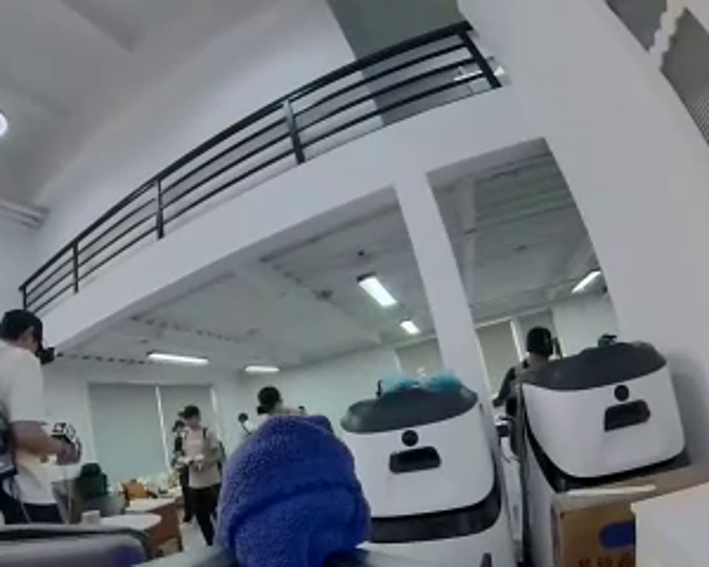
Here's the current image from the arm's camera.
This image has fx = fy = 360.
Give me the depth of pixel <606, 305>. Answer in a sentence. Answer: The distance from the camera to pixel <606, 305> is 5.5 m.
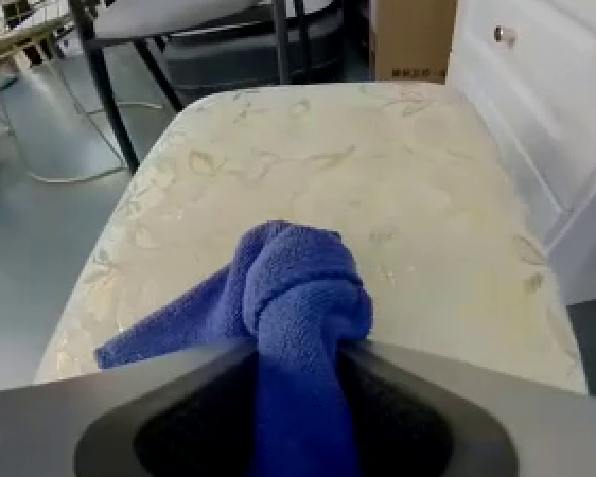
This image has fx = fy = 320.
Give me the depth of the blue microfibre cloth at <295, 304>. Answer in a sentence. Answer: The distance from the camera to the blue microfibre cloth at <295, 304> is 0.1 m.
